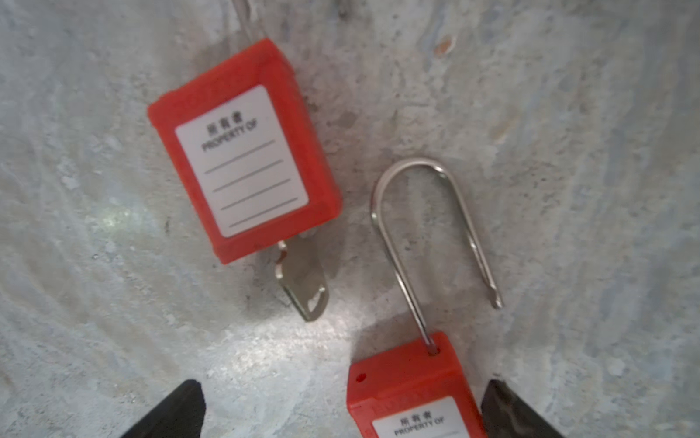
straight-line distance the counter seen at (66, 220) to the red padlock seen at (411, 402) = 13.8 centimetres
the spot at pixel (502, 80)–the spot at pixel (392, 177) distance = 4.1 centimetres
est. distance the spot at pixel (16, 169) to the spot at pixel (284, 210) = 10.6 centimetres
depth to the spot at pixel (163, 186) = 10.1 centimetres
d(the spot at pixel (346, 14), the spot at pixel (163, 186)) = 8.0 centimetres
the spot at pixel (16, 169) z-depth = 10.2 centimetres
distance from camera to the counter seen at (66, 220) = 10.5 centimetres
